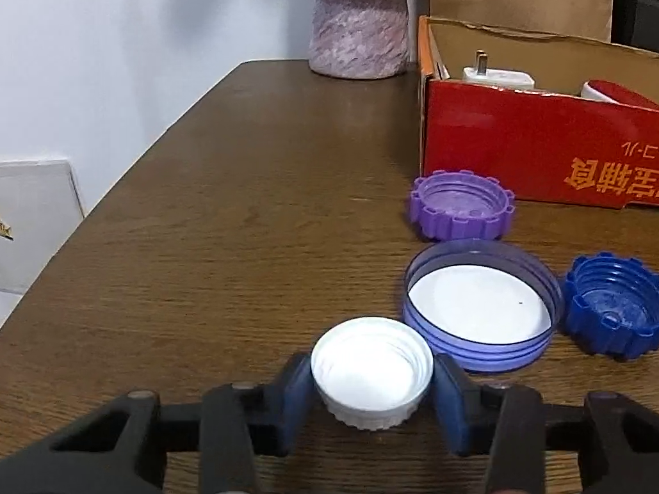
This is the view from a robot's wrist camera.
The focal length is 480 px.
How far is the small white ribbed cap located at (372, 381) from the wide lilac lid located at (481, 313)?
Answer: 3 in
